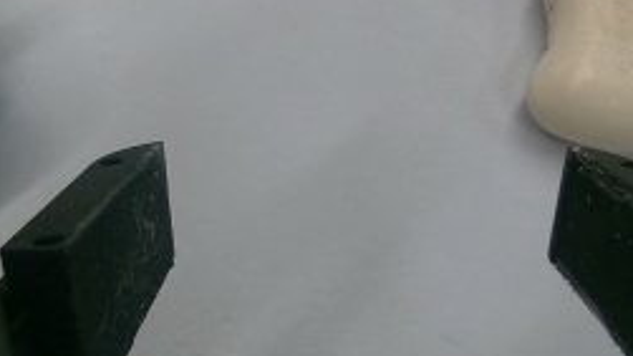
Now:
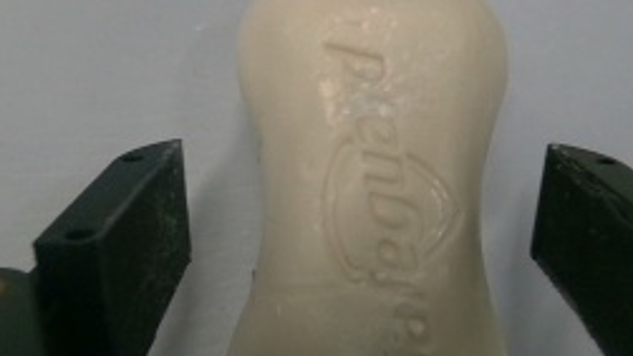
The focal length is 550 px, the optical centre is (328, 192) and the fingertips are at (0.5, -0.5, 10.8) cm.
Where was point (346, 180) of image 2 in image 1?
[605, 0]
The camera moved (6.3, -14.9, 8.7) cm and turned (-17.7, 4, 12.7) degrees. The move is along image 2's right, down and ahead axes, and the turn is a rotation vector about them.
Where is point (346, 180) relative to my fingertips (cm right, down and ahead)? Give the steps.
Same point in image 1: (605, 0)
Lens distortion: small
Corrected for the turn = (605, 0) rotated by (17.7, -4, -12.7) degrees = (530, -276)
Disparity in y = -276 − 180 = -456 px
Pixels from centre = -276 − 192 = -468 px
Depth = (focal length × move down − pixels from centre × move ahead) ÷ disparity = (550 × (-14.9) − (-468) × 8.7) ÷ (-456) = (-8195 − (-4071.6)) ÷ (-456) = -4123.4 ÷ (-456) = 9.0 cm
Right of the camera = (x − centre x) × depth ÷ focal length = (346 − 328) × 9.0 ÷ 550 = 0.3 cm
Down from the camera = (y − centre y) × depth ÷ focal length = (180 − 192) × 9.0 ÷ 550 = -0.2 cm
Offset = (right, down, depth) − fingertips = (0.3, -0.2, 9.0) − (0.5, -0.5, 10.8) = (-0.2, 0.3, -1.8) cm
Between the fingers? yes
